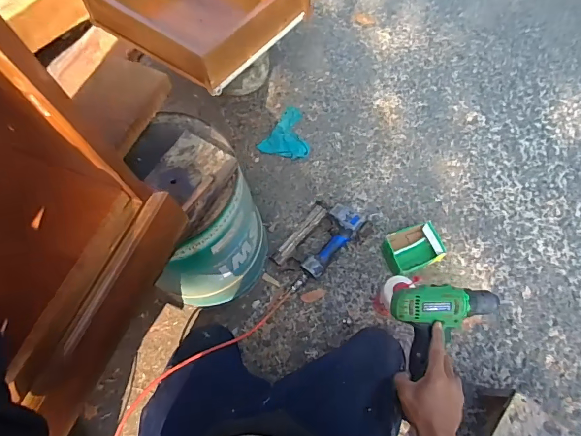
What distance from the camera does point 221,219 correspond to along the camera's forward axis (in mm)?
657

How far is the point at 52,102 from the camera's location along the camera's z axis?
0.329m

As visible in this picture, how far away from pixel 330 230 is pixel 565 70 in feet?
3.492

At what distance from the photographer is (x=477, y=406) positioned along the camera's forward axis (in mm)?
805

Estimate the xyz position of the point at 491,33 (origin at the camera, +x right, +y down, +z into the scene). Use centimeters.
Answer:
(72.9, -66.6, 136.0)

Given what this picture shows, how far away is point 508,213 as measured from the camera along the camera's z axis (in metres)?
1.016

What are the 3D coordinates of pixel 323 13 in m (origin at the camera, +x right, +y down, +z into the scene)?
(0.125, -0.750, 1.435)

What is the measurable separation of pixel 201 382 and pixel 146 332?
31.9 centimetres

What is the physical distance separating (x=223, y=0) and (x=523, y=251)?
1.073 m

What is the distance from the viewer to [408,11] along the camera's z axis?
143.9cm

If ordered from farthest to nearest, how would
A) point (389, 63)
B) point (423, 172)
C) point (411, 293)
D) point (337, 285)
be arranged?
point (389, 63) > point (423, 172) > point (337, 285) > point (411, 293)

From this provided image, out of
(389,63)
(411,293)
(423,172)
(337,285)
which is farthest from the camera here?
(389,63)

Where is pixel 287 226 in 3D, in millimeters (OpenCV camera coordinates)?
(-6, 25, 1032)

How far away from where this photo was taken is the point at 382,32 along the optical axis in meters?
1.368

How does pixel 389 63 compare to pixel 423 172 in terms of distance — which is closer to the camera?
pixel 423 172

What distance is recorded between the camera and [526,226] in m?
0.996

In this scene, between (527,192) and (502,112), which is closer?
(527,192)

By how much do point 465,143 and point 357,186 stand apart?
0.369 m

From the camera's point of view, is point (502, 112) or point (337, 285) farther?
point (502, 112)

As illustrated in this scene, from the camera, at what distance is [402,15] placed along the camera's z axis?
4.680 ft

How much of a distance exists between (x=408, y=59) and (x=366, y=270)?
778 mm

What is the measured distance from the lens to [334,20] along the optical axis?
1.406 meters

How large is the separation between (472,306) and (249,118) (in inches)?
33.94
